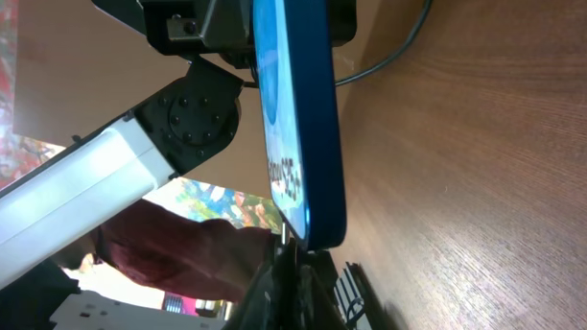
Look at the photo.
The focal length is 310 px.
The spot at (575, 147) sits 0.237 m from the camera.
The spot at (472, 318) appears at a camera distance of 0.289 m.
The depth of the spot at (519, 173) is 0.278 m.
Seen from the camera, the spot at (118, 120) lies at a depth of 0.222 m.
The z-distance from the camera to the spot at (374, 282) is 0.469 m.
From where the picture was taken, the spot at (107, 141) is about 0.223 m away.
